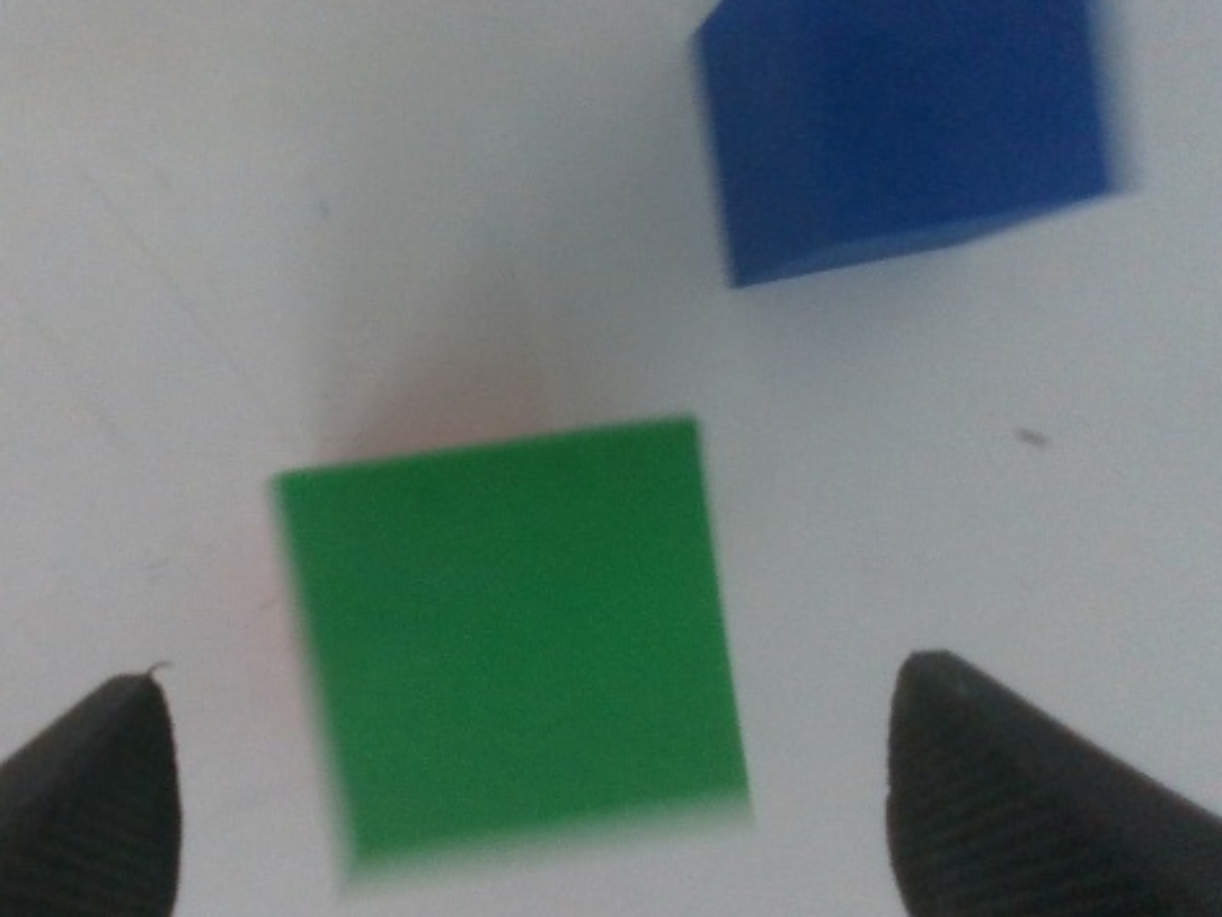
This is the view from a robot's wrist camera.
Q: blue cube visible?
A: yes
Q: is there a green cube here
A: yes
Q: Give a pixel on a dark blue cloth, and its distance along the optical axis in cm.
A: not visible
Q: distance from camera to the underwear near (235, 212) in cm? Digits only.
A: no underwear in this image
